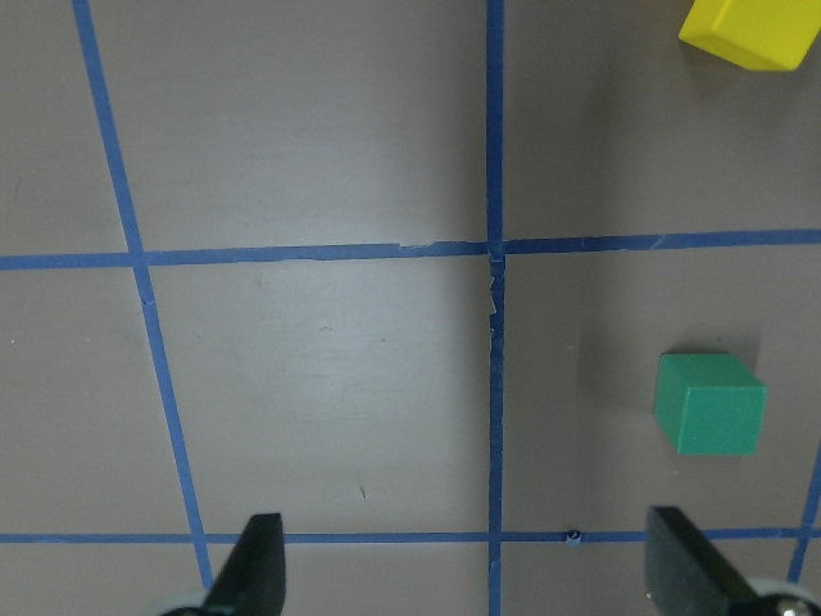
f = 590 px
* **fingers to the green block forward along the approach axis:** 8.2 in
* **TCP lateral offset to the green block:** 6.7 in to the right
